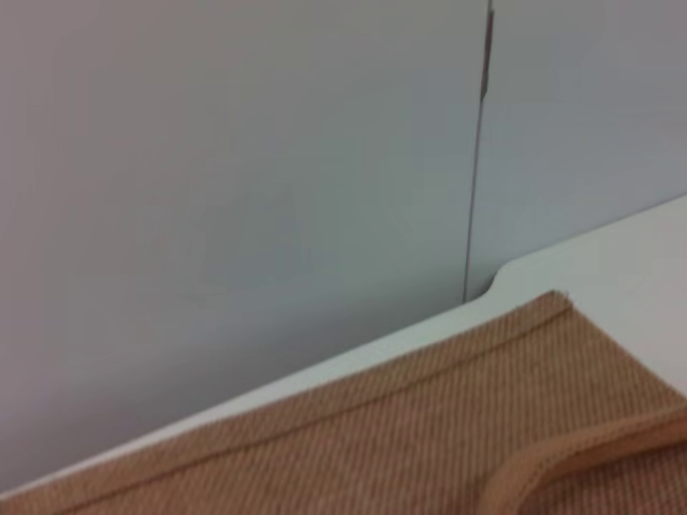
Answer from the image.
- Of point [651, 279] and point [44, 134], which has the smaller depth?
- point [44, 134]
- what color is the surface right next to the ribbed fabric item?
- It's white.
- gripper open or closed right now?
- Can't tell, gripper not in view
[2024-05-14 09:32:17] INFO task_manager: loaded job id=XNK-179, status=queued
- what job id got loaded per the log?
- XNK-179
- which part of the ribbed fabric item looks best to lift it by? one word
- Strap
